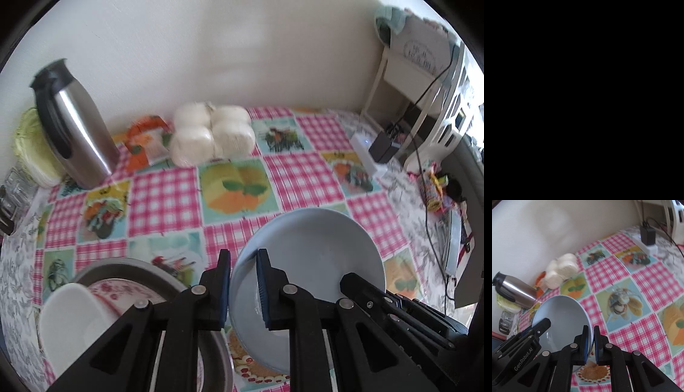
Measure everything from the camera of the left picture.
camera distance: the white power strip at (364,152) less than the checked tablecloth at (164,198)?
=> No
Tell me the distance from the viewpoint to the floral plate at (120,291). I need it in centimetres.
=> 16.7 centimetres
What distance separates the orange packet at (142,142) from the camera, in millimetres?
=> 295 millimetres
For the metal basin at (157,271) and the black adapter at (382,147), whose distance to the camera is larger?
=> The black adapter
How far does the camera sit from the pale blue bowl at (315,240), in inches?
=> 5.3 inches
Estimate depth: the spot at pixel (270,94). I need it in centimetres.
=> 43.8 centimetres
